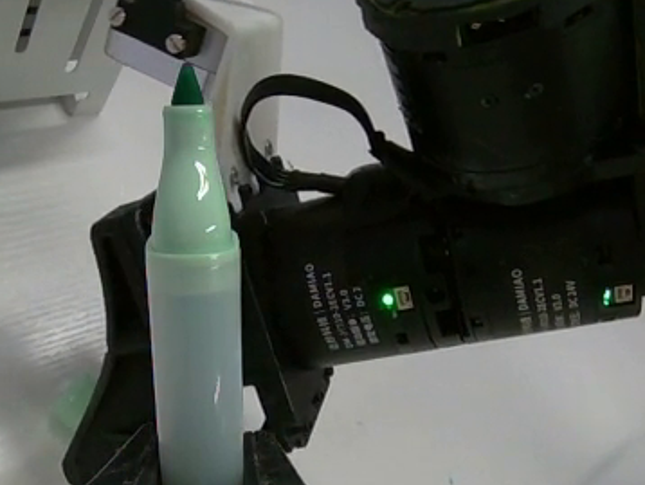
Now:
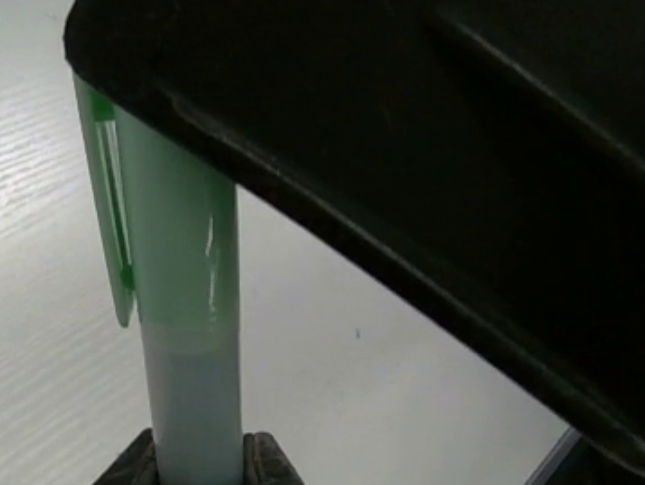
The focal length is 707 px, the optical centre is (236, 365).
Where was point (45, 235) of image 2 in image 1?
hidden
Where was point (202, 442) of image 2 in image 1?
moved
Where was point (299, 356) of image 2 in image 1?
out of view
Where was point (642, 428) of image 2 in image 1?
moved
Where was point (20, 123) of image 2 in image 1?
hidden
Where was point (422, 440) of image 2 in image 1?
out of view
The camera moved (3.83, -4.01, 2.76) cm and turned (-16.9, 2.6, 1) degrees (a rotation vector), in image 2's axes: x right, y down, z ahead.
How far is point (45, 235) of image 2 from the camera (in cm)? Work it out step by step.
Match in image 1: hidden, so can't triangulate
Depth by eye ≈ 30.2 cm
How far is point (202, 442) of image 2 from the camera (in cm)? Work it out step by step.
Match in image 1: it moved, so can't triangulate
Depth by eye ≈ 10.6 cm
